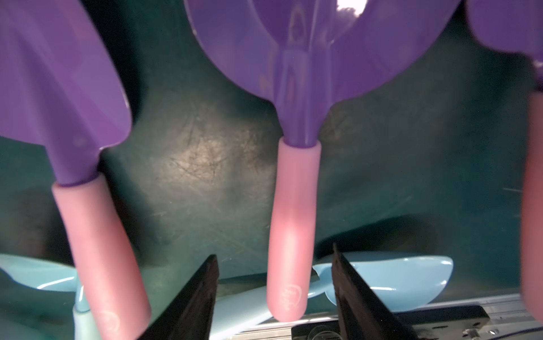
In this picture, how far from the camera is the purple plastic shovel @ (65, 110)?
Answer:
7.4 cm
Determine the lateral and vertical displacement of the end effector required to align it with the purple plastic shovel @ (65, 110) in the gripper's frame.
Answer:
Left 8.1 cm, up 7.1 cm
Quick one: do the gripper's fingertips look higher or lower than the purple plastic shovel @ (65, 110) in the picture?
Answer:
Lower
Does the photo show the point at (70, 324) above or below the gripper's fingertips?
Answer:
Below
